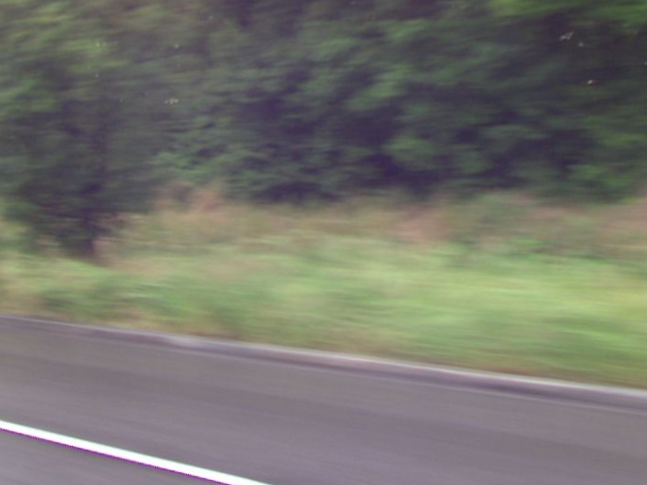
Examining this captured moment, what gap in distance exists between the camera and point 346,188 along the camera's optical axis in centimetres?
1786

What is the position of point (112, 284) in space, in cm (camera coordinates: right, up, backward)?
(-225, -44, -1018)

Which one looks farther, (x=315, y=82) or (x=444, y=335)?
(x=315, y=82)

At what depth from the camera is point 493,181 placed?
17365mm

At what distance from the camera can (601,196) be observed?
16041 millimetres

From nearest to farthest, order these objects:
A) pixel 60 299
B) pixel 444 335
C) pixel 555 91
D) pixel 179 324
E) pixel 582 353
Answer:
pixel 582 353 < pixel 444 335 < pixel 179 324 < pixel 60 299 < pixel 555 91

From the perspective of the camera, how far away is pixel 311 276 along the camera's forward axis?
10161 mm

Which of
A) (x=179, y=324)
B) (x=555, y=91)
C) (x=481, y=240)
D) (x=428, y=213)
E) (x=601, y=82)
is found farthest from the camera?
(x=601, y=82)

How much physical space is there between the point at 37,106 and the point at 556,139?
9321mm

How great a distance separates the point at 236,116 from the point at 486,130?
475 cm

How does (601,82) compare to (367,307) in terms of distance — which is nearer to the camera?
(367,307)

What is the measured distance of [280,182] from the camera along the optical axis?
18.5 metres

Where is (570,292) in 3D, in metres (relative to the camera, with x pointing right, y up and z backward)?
(1.80, -0.35, -7.50)

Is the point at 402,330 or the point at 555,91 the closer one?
the point at 402,330

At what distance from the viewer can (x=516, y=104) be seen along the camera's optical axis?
15.8 meters

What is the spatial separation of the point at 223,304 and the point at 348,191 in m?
9.15

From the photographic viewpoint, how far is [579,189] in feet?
52.4

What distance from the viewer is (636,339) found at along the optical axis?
724cm

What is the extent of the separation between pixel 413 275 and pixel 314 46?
869 centimetres

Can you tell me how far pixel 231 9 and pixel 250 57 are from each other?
155cm

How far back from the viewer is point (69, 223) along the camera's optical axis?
1235 cm

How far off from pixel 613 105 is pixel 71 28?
29.6ft

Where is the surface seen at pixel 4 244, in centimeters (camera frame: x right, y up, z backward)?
(-425, -4, -1259)
